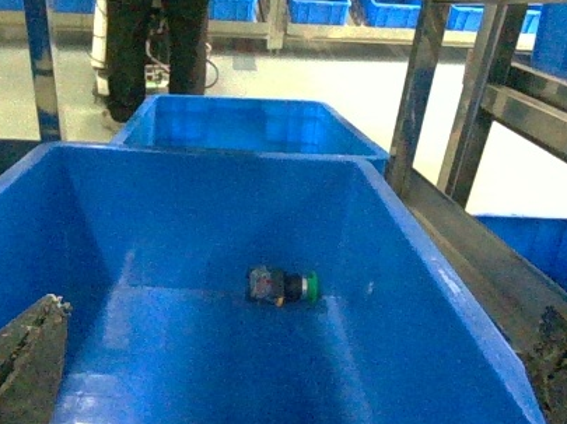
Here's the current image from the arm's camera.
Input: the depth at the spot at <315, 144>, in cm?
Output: 101.7
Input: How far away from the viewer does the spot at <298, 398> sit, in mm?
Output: 505
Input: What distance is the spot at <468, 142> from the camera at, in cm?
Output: 101.6
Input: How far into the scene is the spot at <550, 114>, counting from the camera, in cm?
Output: 81.5
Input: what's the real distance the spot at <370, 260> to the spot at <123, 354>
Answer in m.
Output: 0.251
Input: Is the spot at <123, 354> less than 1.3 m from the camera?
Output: Yes
